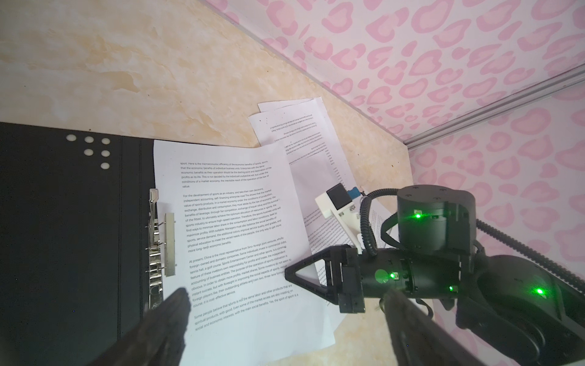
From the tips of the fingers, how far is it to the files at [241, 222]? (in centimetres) Something like 23.9 cm.
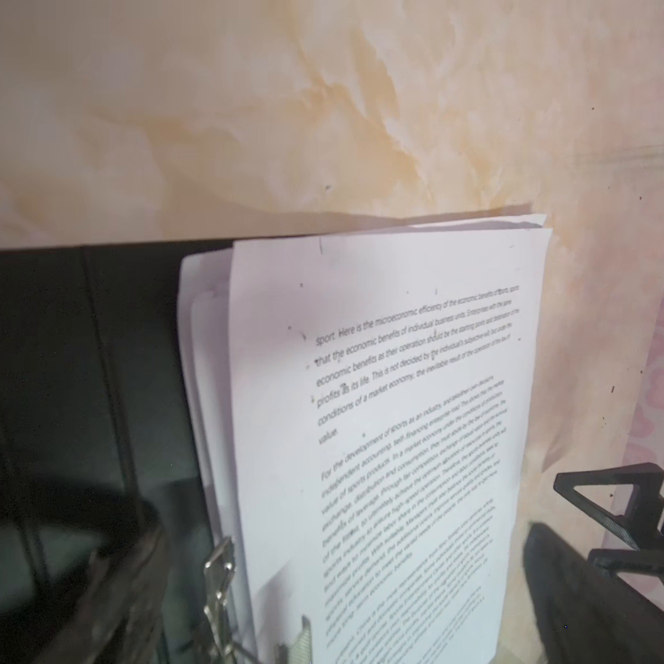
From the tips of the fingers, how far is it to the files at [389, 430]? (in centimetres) Something like 6.4 cm.
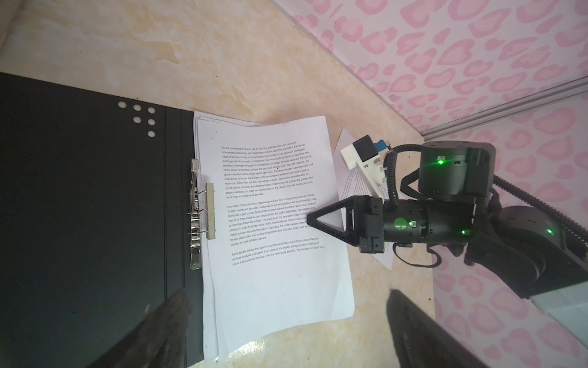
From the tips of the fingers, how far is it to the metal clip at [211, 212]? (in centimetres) Something like 20.0 cm.
